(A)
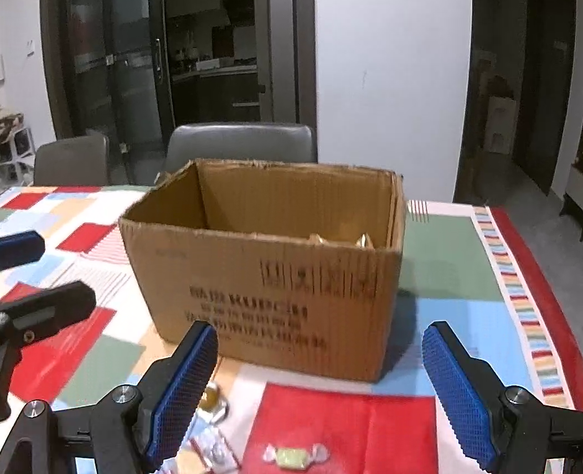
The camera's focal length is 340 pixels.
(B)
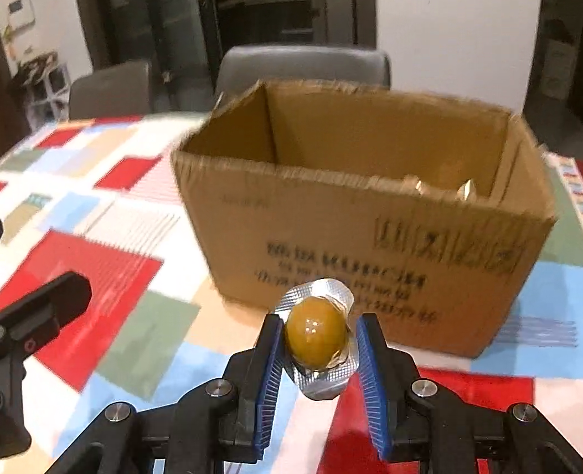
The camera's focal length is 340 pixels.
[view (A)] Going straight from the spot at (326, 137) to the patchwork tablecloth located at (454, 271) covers 1.026 m.
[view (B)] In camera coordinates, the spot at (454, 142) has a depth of 0.261 m.
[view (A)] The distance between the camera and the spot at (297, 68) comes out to 1.206 m.
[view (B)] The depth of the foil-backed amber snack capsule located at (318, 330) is 0.108 m.
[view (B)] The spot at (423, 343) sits 0.235 m from the camera.
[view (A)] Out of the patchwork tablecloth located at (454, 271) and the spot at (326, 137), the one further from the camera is the spot at (326, 137).
